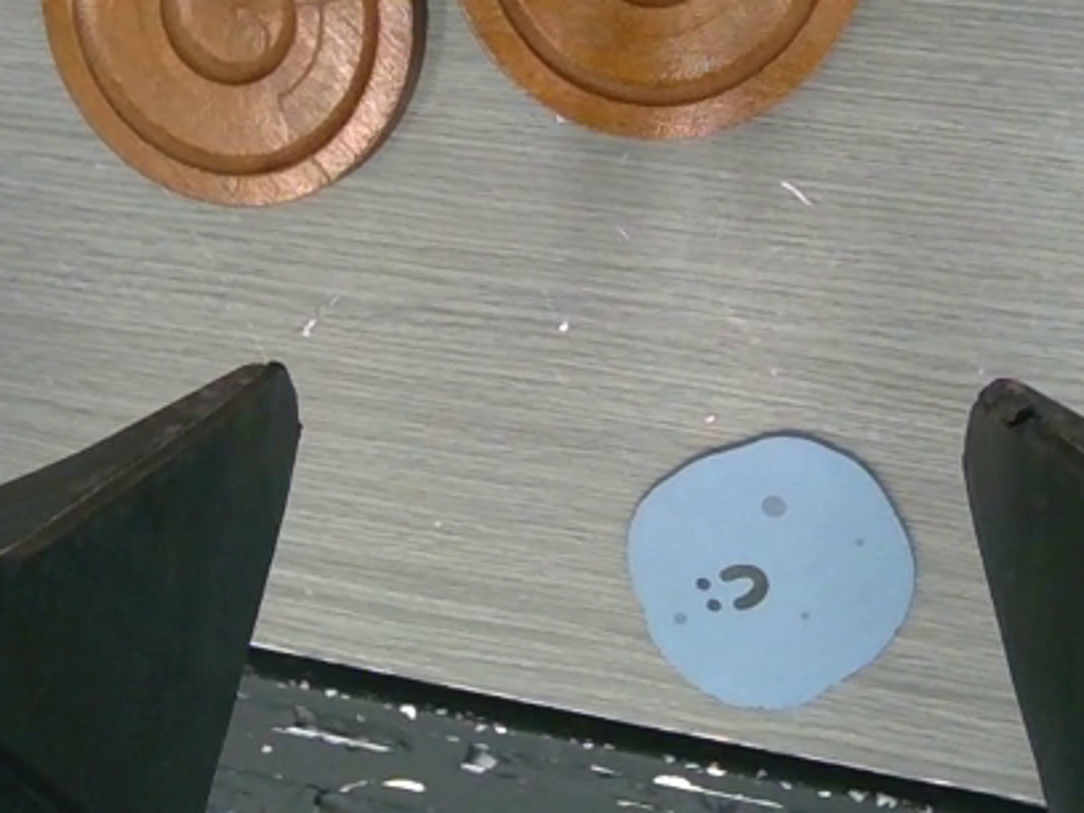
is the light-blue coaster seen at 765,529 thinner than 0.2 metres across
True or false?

true

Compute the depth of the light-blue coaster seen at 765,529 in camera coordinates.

0.336 metres

